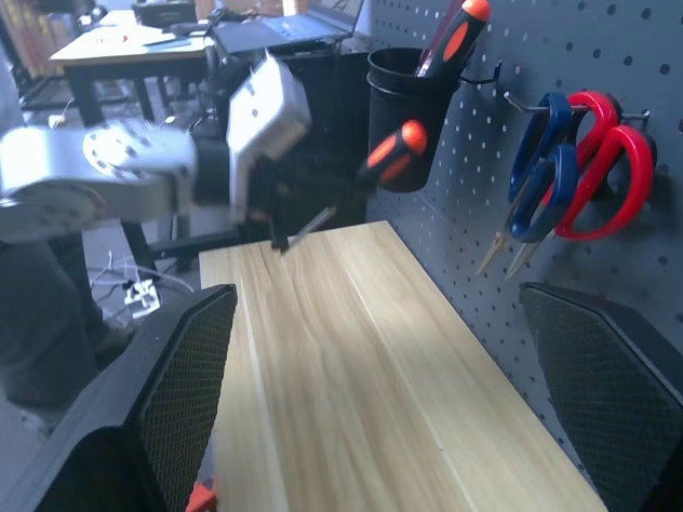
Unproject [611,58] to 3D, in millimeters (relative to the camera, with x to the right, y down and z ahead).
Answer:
(155, -114, 246)

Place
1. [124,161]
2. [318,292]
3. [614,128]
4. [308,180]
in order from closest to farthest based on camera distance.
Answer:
[614,128] → [124,161] → [308,180] → [318,292]

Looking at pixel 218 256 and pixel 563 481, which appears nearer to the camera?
pixel 563 481

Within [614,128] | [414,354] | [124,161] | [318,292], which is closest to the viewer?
[614,128]

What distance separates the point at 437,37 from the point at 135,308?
1.36 metres

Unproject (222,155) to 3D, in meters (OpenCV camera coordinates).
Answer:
(-0.081, -0.069, 0.290)

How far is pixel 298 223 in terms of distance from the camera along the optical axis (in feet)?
1.06

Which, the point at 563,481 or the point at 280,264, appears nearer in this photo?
the point at 563,481

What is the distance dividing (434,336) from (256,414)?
20.0cm

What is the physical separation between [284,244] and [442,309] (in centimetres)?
24.8

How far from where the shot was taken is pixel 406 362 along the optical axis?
1.422ft

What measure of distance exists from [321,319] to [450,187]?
20.3 centimetres

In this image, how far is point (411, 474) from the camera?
341mm

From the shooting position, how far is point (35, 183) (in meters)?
0.24

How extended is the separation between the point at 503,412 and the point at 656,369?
0.36 m

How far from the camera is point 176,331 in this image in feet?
0.24

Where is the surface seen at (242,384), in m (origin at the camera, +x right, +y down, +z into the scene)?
(-0.097, 0.126, 0.418)

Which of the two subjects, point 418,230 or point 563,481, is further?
point 418,230

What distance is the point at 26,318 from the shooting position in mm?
795

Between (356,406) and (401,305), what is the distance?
14.7 centimetres

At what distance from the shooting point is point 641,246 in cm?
24.8

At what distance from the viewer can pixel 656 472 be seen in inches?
2.49

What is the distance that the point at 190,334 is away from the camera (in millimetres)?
76
